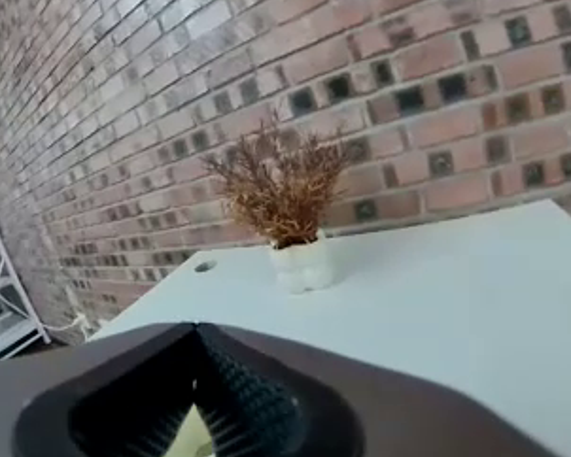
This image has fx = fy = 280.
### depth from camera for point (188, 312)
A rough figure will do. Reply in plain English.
0.50 m or so.

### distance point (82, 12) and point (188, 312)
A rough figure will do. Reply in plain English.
That's roughly 0.92 m.

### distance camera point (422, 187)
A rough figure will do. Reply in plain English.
Depth: 0.55 m.

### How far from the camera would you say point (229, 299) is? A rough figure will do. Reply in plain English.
0.51 m from the camera.

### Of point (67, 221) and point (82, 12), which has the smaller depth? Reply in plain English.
Going with point (82, 12).

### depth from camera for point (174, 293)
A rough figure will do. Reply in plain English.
I'd say 0.57 m.

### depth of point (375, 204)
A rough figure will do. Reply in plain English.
I'd estimate 0.59 m.

